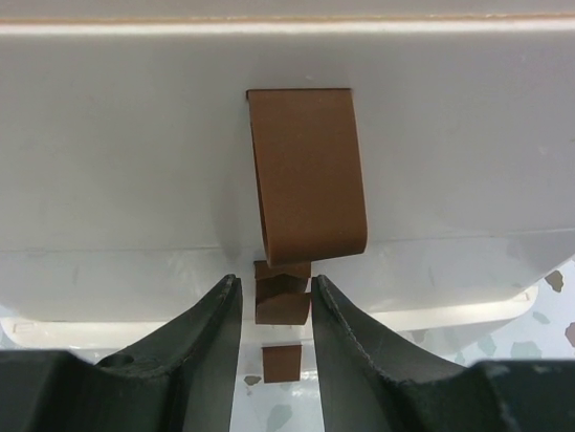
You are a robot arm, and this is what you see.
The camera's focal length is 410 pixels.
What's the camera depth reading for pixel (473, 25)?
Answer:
Around 2.9 inches.
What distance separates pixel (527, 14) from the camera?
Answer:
3.0 inches, roughly.
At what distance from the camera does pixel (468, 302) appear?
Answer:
The camera is 7.9 inches from pixel (468, 302).
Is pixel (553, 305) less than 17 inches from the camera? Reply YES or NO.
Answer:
YES
